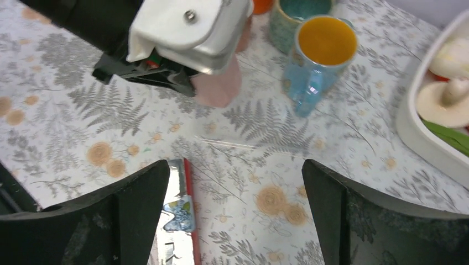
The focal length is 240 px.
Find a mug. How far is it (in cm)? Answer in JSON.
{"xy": [324, 48], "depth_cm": 36.7}
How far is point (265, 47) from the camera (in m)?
0.456
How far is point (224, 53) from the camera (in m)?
0.116
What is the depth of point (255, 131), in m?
0.403
